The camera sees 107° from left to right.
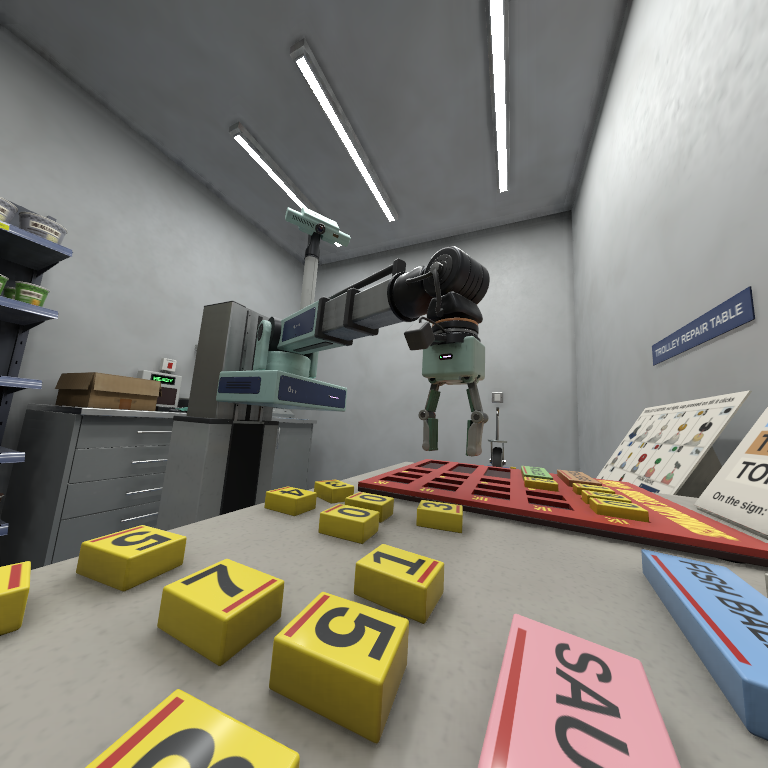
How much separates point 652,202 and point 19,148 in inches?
113.70

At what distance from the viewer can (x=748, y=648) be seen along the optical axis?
0.10m

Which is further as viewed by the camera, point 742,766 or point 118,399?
point 118,399

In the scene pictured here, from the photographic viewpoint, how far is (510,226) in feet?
8.11

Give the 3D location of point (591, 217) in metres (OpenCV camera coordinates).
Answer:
(1.269, -1.019, 1.707)

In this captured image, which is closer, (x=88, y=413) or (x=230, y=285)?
(x=88, y=413)

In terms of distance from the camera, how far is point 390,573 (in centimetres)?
13.9

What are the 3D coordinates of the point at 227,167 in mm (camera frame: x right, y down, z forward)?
(-1176, -1627, 2097)

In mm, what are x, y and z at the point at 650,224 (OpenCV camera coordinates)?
(932, -558, 976)

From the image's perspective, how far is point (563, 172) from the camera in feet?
6.44

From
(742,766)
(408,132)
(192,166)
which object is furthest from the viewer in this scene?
(192,166)

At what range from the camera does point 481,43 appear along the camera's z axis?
1333 mm

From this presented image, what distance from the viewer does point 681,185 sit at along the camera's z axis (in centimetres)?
79.7

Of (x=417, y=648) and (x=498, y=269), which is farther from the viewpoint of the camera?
(x=498, y=269)

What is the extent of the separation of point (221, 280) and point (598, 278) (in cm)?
276.5

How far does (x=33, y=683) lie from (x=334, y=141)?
2.46m

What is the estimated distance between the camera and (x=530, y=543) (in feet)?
0.75

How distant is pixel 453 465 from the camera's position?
56.0cm

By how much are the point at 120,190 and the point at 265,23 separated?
1.32 metres

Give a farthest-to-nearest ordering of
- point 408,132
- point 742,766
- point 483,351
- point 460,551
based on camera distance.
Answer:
point 408,132 > point 483,351 > point 460,551 > point 742,766

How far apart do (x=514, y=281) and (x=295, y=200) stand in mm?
1951

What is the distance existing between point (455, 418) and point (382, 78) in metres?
2.23

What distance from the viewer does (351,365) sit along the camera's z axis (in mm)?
2943
